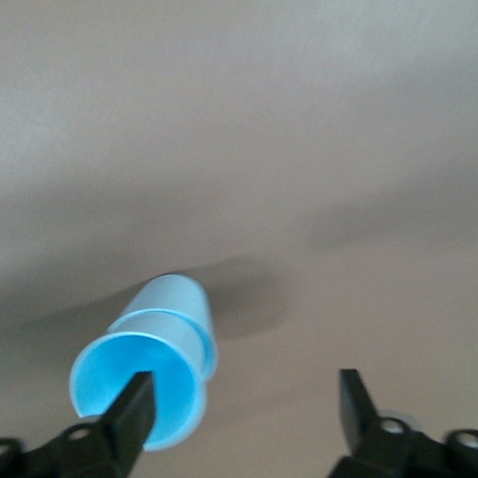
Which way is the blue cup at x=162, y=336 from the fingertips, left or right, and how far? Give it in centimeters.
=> 5.0 to the left
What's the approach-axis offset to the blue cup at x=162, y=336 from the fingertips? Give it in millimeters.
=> 47
